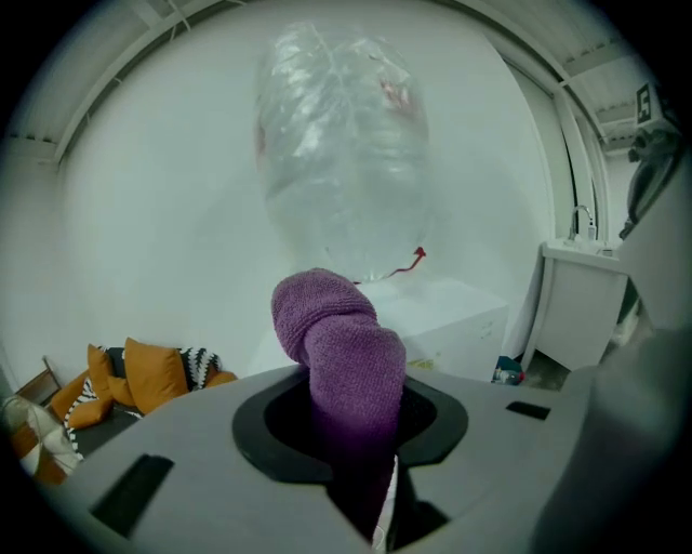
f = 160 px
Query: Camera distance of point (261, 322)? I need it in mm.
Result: Approximately 499 mm.
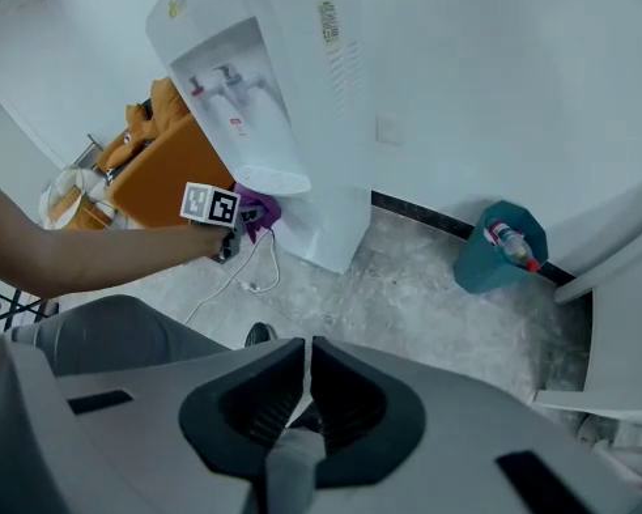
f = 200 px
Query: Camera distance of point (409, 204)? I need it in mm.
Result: Approximately 764 mm.
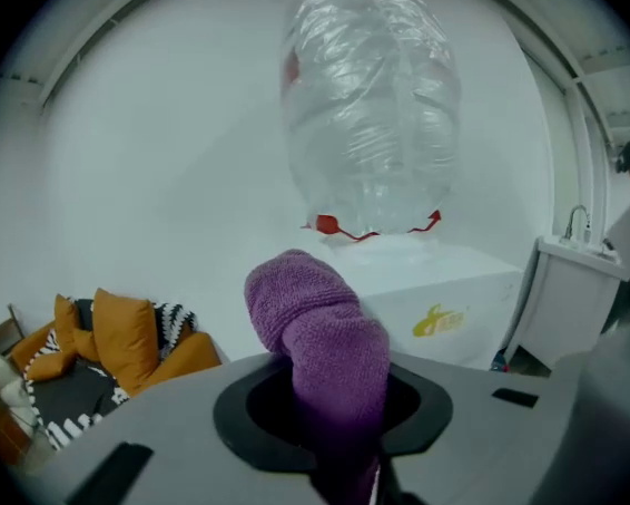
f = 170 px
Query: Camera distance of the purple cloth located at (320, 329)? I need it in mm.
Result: Approximately 64 mm.
